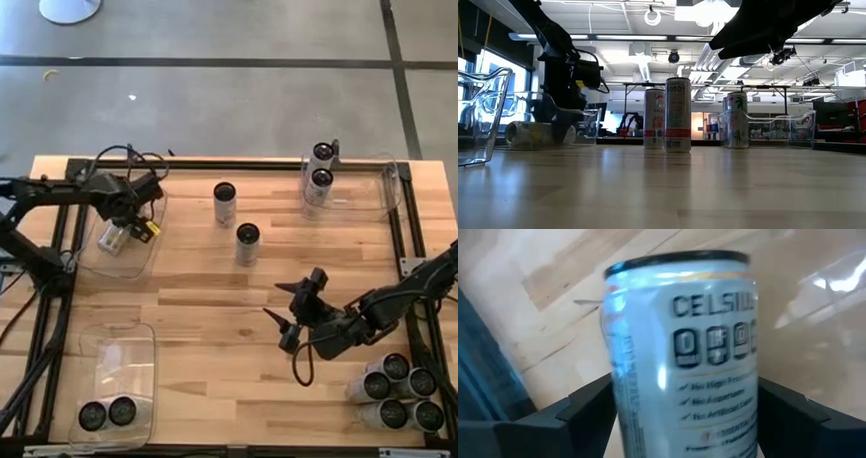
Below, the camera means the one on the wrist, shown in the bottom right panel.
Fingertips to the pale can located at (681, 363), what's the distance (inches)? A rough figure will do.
2 inches.
